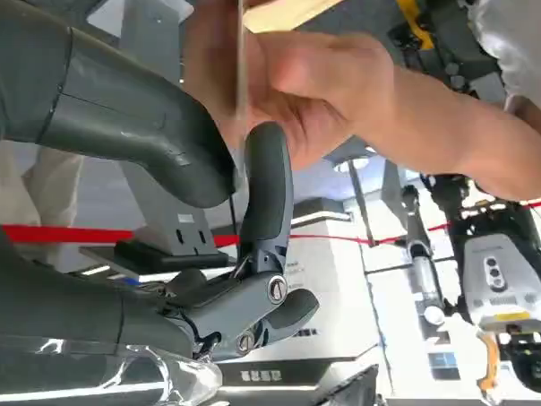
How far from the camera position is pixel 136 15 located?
1.320 meters

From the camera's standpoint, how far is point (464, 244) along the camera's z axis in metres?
1.708

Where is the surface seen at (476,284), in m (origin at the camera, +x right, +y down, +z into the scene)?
(0.840, 0.336, 1.658)

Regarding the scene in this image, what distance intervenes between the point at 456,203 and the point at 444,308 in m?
0.490

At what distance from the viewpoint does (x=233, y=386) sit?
5.550 metres

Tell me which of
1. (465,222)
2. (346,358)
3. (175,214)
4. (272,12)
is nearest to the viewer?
(272,12)

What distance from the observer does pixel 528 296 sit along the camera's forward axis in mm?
1537

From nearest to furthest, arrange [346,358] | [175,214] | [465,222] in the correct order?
[175,214] < [465,222] < [346,358]

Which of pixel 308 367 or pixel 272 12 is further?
pixel 308 367

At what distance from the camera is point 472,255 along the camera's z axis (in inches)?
65.84

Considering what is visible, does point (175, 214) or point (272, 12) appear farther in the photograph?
point (175, 214)

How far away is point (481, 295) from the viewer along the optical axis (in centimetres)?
164.6

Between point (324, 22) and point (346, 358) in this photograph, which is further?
point (346, 358)

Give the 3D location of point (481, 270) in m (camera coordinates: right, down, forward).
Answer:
(0.853, 0.275, 1.649)

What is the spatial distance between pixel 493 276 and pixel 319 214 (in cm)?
394.6

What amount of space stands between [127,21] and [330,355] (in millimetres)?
4761

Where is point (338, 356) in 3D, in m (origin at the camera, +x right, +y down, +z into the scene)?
(0.859, 1.983, 5.064)

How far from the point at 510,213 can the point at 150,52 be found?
1.511 meters

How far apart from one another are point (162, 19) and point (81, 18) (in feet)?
1.067

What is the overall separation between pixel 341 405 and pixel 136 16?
2868 millimetres

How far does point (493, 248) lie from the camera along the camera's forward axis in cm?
161.7

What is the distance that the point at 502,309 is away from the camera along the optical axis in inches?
62.68

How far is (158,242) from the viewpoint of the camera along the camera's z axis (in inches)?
45.30
